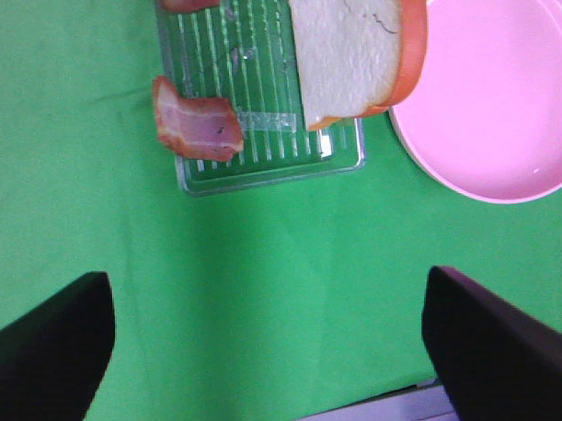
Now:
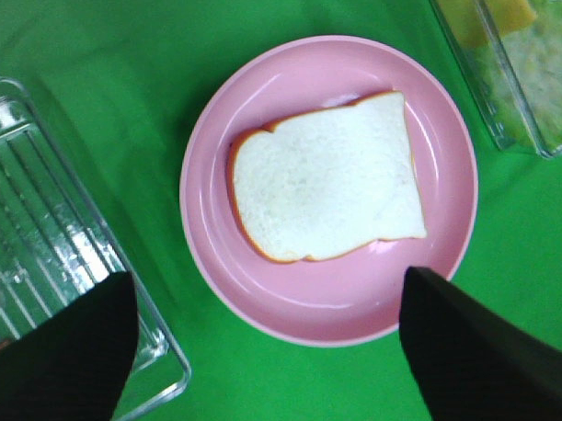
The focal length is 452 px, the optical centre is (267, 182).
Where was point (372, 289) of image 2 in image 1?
[498, 173]
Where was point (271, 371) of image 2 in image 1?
[397, 207]
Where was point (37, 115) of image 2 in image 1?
out of view
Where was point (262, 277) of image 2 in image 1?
[420, 126]
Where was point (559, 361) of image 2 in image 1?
on the gripper
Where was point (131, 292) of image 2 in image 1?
on the gripper
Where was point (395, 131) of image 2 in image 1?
out of view
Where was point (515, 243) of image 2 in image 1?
out of view
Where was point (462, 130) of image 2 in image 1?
out of view
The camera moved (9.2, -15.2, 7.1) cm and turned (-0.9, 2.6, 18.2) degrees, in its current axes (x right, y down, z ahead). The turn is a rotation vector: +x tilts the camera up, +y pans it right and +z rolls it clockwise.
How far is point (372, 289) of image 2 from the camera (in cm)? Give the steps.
In image 1: (498, 173)
Lens distortion: small
With the camera's turn undone = (498, 173) rotated by (0.9, -2.6, -18.2) degrees = (458, 99)
Parallax in y = 99 - 289 = -190 px
Pixels from centre = 99 - 182 = -83 px
Depth = (focal length × move down - pixels from centre × move ahead) / parallax = (452 × (-15.2) - (-83) × 7.1) / (-190) = (-6870.4 - (-589.3)) / (-190) = -6281.1 / (-190) = 33.1 cm
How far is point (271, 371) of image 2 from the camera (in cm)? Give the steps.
In image 1: (397, 207)
Lens distortion: small
With the camera's turn undone = (397, 207) rotated by (0.9, -2.6, -18.2) degrees = (376, 162)
Parallax in y = 162 - 371 = -209 px
Pixels from centre = 162 - 182 = -20 px
Depth = (focal length × move down - pixels from centre × move ahead) / parallax = (452 × (-15.2) - (-20) × 7.1) / (-209) = (-6870.4 - (-142)) / (-209) = -6728.4 / (-209) = 32.2 cm
